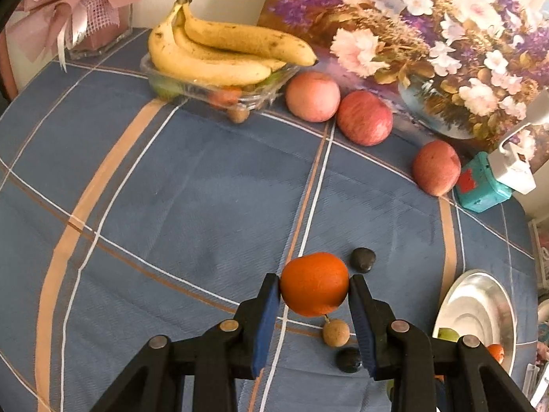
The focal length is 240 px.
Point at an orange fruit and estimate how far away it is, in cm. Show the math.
Position in the image: (314, 284)
Edge pixels: (282, 294), (349, 276)
Span in pixels = √((349 - 282)² + (294 - 276)²) = 69 px
True span ≈ 3.3 cm
Distance = focal length × true span / span in pixels = 240 × 3.3 / 69 = 11.5 cm
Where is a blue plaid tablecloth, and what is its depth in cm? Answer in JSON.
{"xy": [169, 195], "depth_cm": 20.5}
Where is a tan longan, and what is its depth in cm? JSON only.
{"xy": [336, 332], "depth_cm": 19.1}
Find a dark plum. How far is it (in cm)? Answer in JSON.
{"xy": [349, 359], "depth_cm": 18.6}
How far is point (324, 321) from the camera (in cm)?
21.0
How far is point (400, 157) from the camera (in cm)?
34.7
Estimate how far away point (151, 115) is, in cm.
23.0
